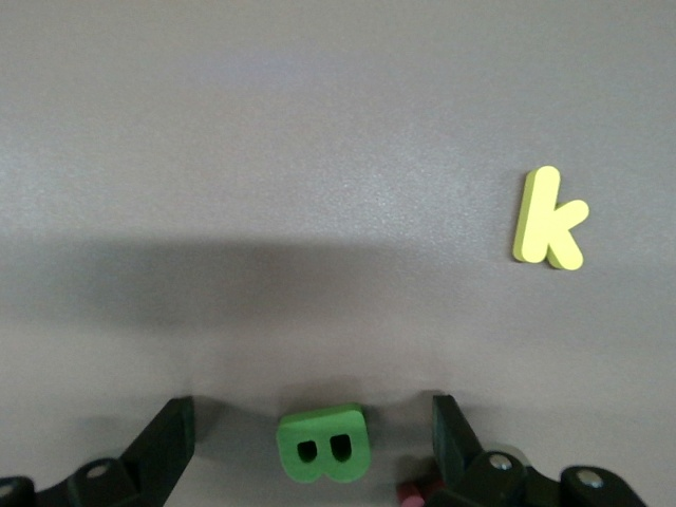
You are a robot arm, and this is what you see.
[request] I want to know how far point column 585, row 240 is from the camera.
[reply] 146 mm
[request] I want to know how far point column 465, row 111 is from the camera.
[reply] 143 mm
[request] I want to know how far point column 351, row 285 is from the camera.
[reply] 144 mm
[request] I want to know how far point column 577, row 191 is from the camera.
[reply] 145 mm
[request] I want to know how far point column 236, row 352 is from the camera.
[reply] 144 mm
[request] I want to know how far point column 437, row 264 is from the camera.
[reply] 145 mm
